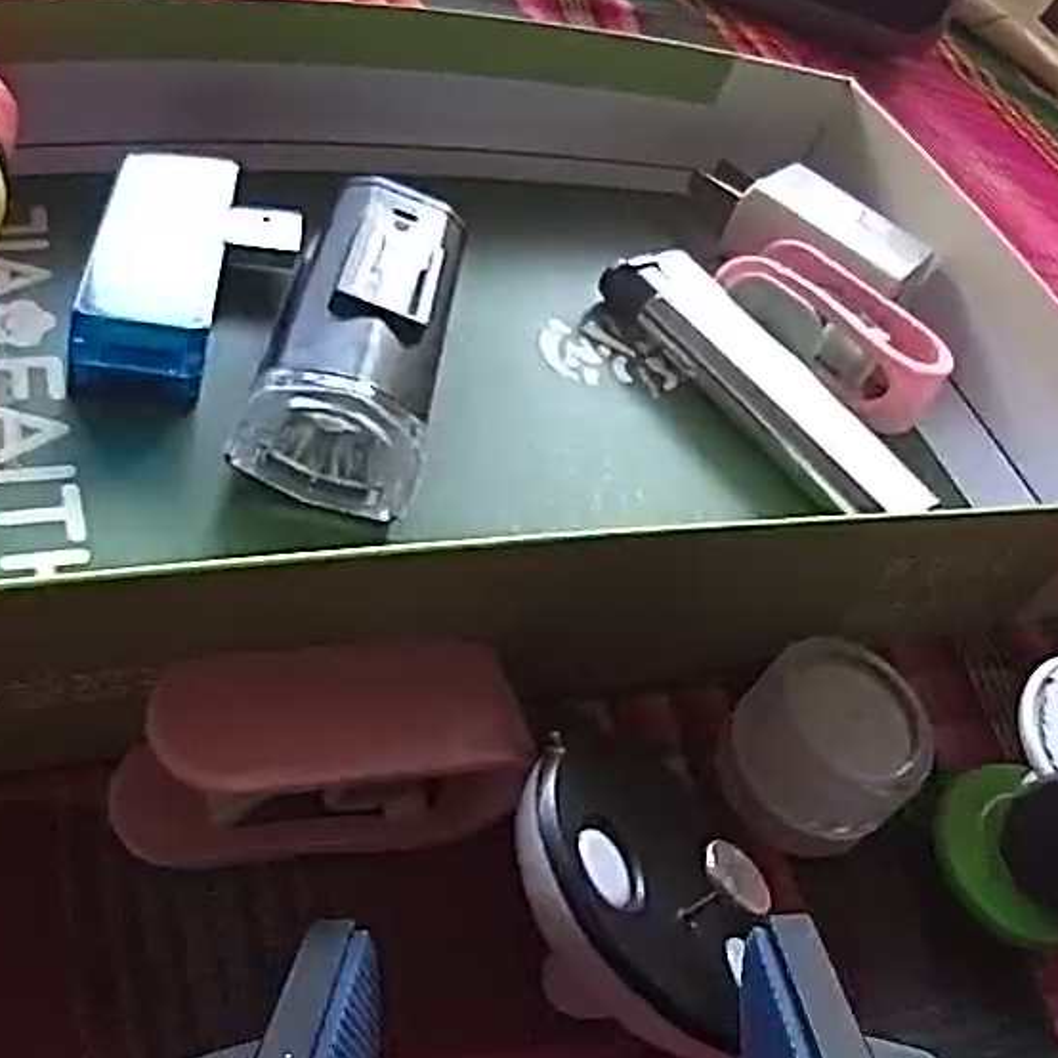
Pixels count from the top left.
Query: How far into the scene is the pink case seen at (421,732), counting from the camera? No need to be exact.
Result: About 13 centimeters from the camera.
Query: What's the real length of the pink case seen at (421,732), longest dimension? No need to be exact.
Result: around 5 centimeters
